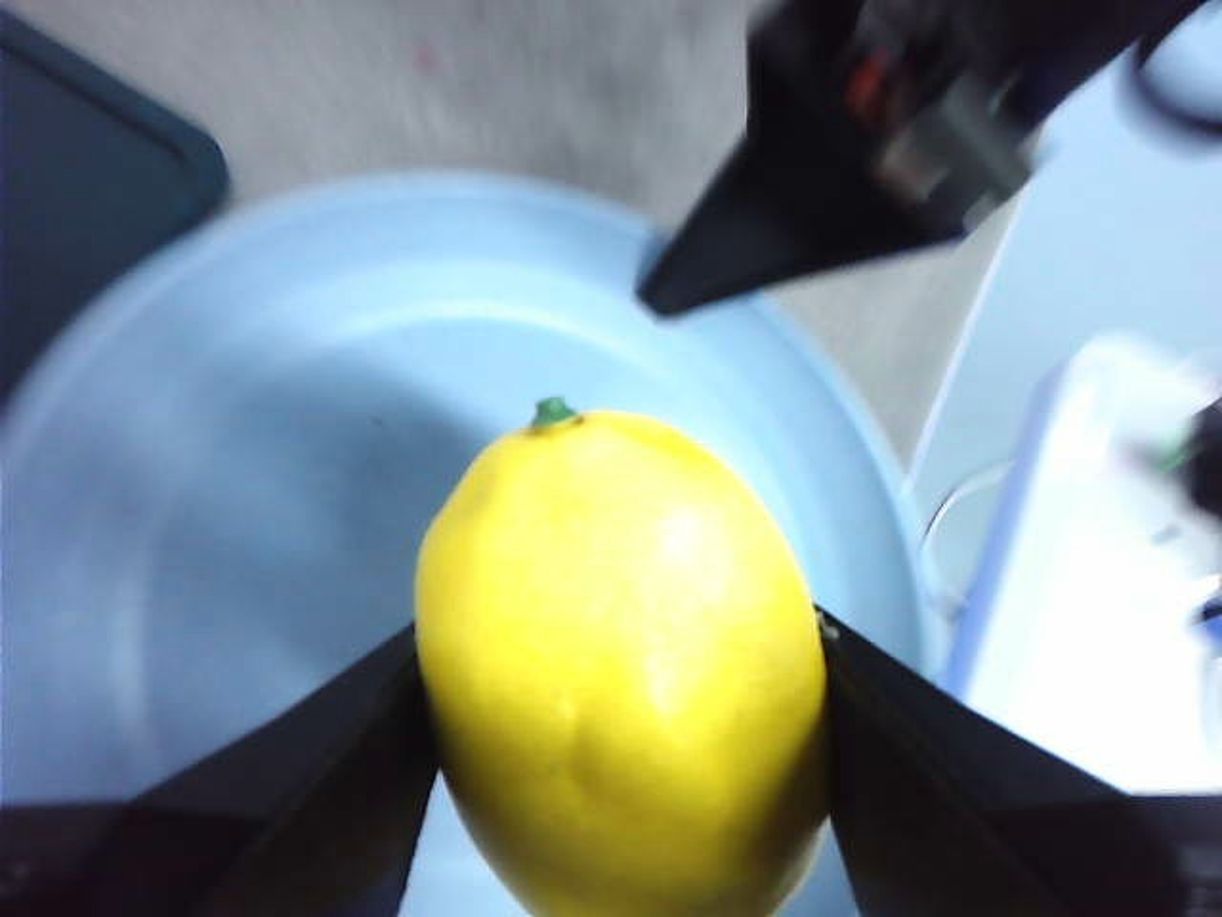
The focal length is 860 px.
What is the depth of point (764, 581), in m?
0.102
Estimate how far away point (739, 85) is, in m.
0.395
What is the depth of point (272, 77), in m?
0.344
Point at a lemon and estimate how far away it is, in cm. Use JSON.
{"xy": [621, 658], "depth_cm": 9.2}
